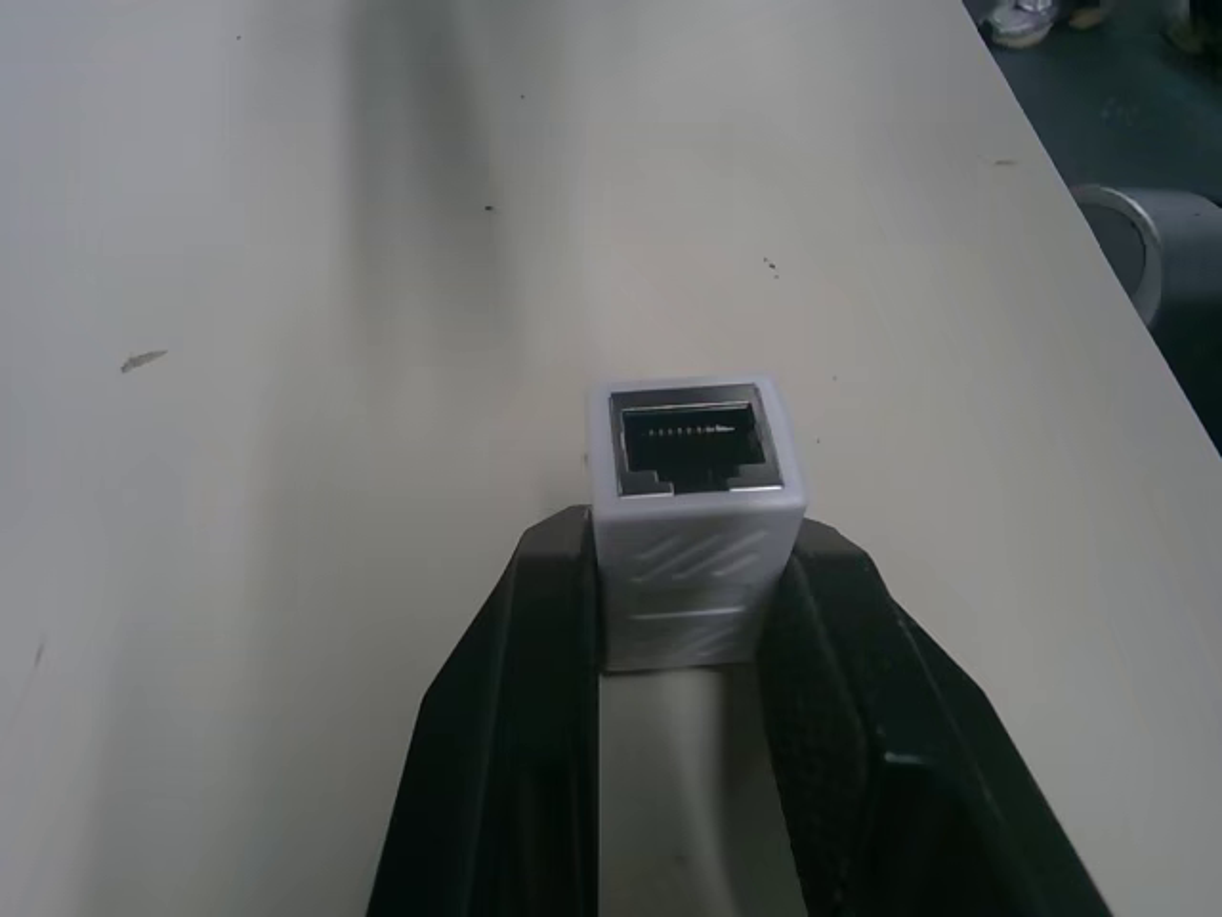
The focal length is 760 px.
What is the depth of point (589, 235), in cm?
13.8
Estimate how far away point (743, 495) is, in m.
0.074
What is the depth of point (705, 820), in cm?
8.6
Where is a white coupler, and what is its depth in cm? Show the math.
Position in the image: (692, 518)
Endpoints: (595, 528), (803, 517)
Apparent size = √((803 − 595)² + (528 − 517)²) = 208 px
Physical size ≈ 2.0 cm
Distance = focal length × physical size ÷ apparent size = 760 × 2.0 ÷ 208 = 7.3 cm
